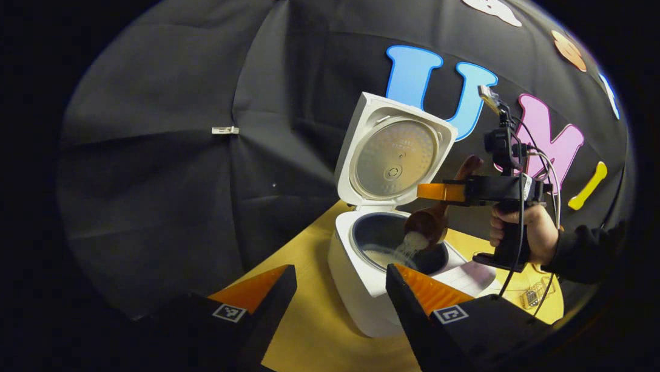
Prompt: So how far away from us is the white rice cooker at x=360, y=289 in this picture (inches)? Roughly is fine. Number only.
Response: 10

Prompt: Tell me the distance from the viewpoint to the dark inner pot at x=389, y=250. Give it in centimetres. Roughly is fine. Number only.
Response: 45

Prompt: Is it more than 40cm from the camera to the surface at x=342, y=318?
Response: no

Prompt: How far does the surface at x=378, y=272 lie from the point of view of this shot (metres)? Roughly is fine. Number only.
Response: 0.26

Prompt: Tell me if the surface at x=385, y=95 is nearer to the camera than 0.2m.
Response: no

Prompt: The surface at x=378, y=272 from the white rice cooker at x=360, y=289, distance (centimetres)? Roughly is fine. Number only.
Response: 4

